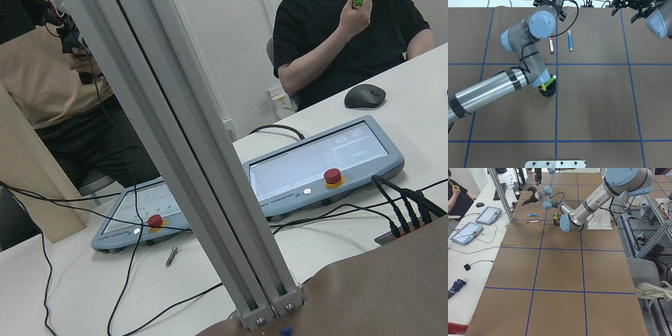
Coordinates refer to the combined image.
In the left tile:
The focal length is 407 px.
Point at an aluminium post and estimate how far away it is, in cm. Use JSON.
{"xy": [208, 156], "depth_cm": 32.4}
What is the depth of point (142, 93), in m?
0.297
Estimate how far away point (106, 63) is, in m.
0.280
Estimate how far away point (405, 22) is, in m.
1.434
